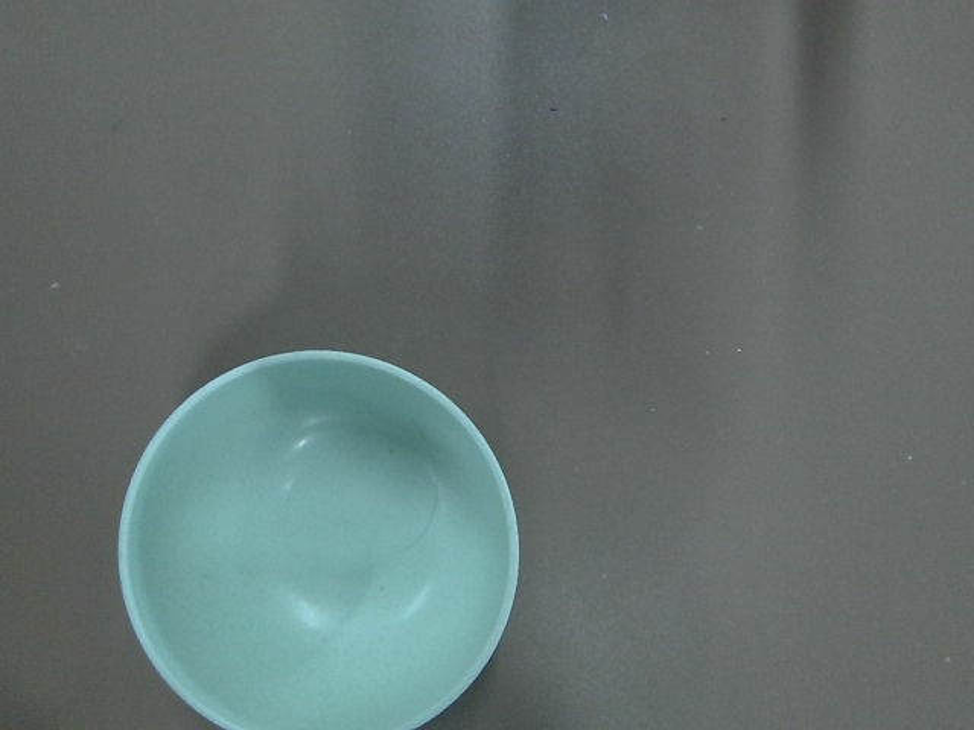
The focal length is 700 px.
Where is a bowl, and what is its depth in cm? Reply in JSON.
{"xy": [320, 531], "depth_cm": 28.7}
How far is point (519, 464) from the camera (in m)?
0.29
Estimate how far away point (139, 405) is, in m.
0.29
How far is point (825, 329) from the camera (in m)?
0.29
